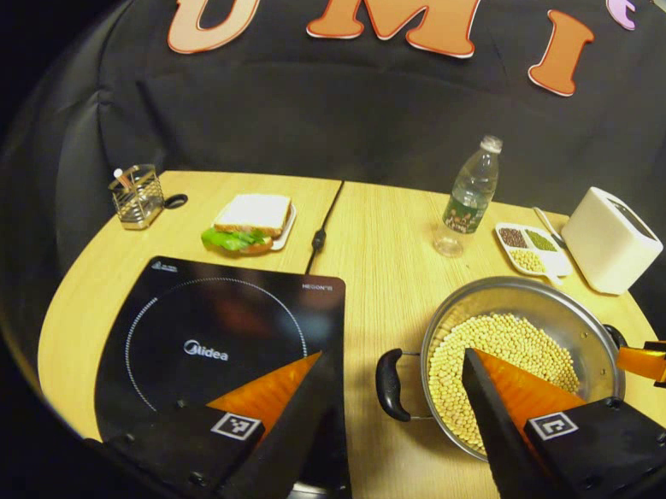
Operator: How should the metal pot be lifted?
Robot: By its black side handles, keeping it level.
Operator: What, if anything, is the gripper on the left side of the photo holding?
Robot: The gripper on the left does not appear to be holding anything.
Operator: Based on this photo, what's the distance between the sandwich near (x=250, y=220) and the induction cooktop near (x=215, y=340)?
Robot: 0.224 m
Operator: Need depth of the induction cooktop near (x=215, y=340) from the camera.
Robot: That's 0.247 m.
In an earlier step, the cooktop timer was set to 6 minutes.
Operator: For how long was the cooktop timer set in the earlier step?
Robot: The cooktop timer was set to 6 minutes.
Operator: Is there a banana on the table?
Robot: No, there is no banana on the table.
